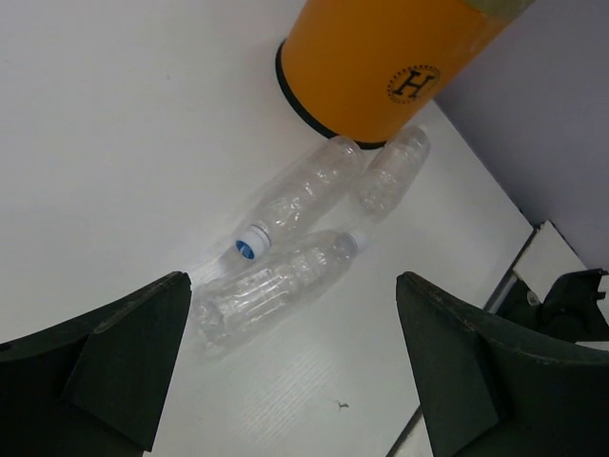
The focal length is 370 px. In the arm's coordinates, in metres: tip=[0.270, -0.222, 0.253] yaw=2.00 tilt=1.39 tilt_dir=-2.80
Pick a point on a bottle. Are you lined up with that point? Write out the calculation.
Bottle: at (305, 194)
Spot straight below the gripper: (187, 359)
Offset right in the picture ≈ 0.119 m
Offset up in the picture ≈ 0.212 m
Picture right, in the arm's axes = (cos(yaw), sin(yaw)) = (cos(2.00), sin(2.00)) = (-0.416, 0.909)
Picture up, in the arm's axes = (-sin(yaw), cos(yaw)) = (-0.909, -0.416)
Move = offset right × picture right + offset up × picture up = 0.119 × (-0.416, 0.909) + 0.212 × (-0.909, -0.416) = (-0.242, 0.020) m
Target = tip + move = (0.270, -0.222) + (-0.242, 0.020) = (0.028, -0.202) m
Distance to move = √((-0.242)² + 0.020²) = 0.243 m
Lined up (within 0.02 m)? 0.243 ≥ 0.02, so no
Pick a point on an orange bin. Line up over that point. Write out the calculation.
Orange bin: at (360, 64)
Spot straight below the gripper: (187, 359)
Offset right in the picture ≈ 0.133 m
Offset up in the picture ≈ 0.332 m
Picture right, in the arm's axes = (cos(yaw), sin(yaw)) = (cos(2.00), sin(2.00)) = (-0.416, 0.909)
Picture up, in the arm's axes = (-sin(yaw), cos(yaw)) = (-0.909, -0.416)
Move = offset right × picture right + offset up × picture up = 0.133 × (-0.416, 0.909) + 0.332 × (-0.909, -0.416) = (-0.357, -0.017) m
Target = tip + move = (0.270, -0.222) + (-0.357, -0.017) = (-0.087, -0.239) m
Distance to move = √((-0.357)² + (-0.017)²) = 0.357 m
Lined up before moving (within 0.02 m)? 0.357 ≥ 0.02, so no
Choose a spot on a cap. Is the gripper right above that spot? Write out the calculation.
Cap: at (252, 243)
Spot straight below the gripper: (187, 359)
Offset right in the picture ≈ 0.041 m
Offset up in the picture ≈ 0.110 m
Picture right, in the arm's axes = (cos(yaw), sin(yaw)) = (cos(2.00), sin(2.00)) = (-0.416, 0.909)
Picture up, in the arm's axes = (-sin(yaw), cos(yaw)) = (-0.909, -0.416)
Move = offset right × picture right + offset up × picture up = 0.041 × (-0.416, 0.909) + 0.110 × (-0.909, -0.416) = (-0.117, -0.008) m
Target = tip + move = (0.270, -0.222) + (-0.117, -0.008) = (0.153, -0.230) m
Distance to move = √((-0.117)² + (-0.008)²) = 0.117 m
Lined up (within 0.02 m)? 0.117 ≥ 0.02, so no
